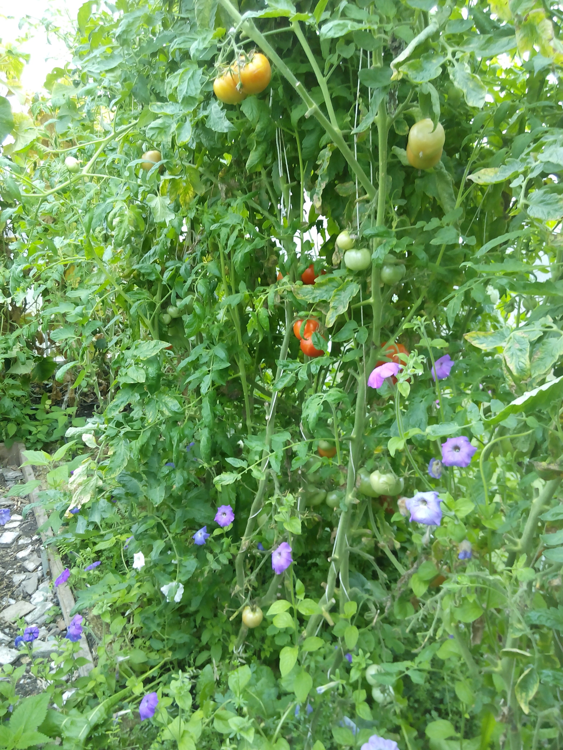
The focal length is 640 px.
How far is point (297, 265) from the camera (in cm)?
117.9
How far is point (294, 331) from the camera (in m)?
1.231
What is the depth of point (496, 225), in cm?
111.8
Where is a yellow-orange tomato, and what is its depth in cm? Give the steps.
Position in the image: (425, 144)
Edge pixels: (419, 168), (430, 119)
Apparent size = sqrt((430 - 419)^2 + (168 - 119)^2) = 50 px
Physical size: about 7.3 cm
Distance from the camera = focal length * physical size / apparent size = 640 * 7.3 / 50 = 93.4 cm
